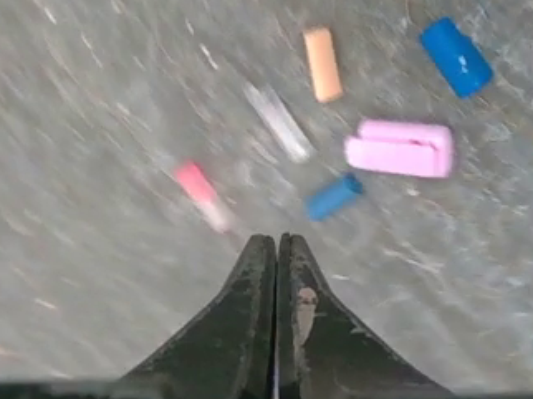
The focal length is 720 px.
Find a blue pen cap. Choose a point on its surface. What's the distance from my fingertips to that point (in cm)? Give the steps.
Where the fingertips would meet: pixel (278, 247), depth ≈ 14.9 cm
Blue pen cap: pixel (459, 60), depth ≈ 28.0 cm
Forward = object depth - fingertip depth = 28.0 - 14.9 = 13.1 cm
Right of the fingertips ≈ 6.9 cm
Down from the fingertips ≈ -5.7 cm
Total distance = sqrt(forward^2 + right^2 + down^2) = sqrt(13.1^2 + 6.9^2 + (-5.7)^2) = 15.9 cm
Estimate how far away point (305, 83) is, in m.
0.335
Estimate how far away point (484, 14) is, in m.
0.280
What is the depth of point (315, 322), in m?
0.096
